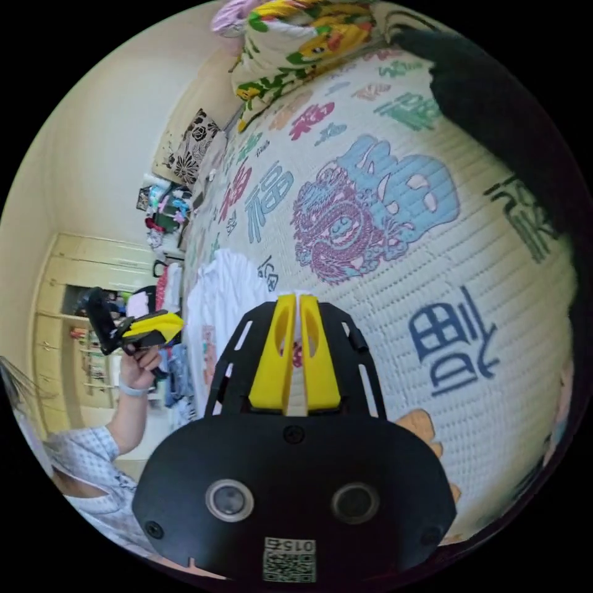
Tell me how much more distant the spot at (202, 378) is than the spot at (400, 310). (in centimetres)
Relative to the camera, the spot at (202, 378) is deeper than the spot at (400, 310) by 36.3 centimetres.
Tell me how much more distant the spot at (191, 254) is than the spot at (333, 201). (in centimetres)
Relative to the camera, the spot at (191, 254) is deeper than the spot at (333, 201) by 73.8 centimetres.
Tell me how much more distant the spot at (291, 192) is than the spot at (360, 318). (in centimetres)
Relative to the camera, the spot at (291, 192) is deeper than the spot at (360, 318) by 8.4 centimetres.
depth from camera for the spot at (315, 150)
(in centimetres)
Judging by eye, the spot at (315, 150) is 19.3 centimetres from the camera.
Measure the straight-line distance from the spot at (191, 254) to the spot at (360, 318). (in centimetres)
In the real scene, the spot at (191, 254) and the spot at (360, 318) are separated by 105.5 centimetres, point to point.
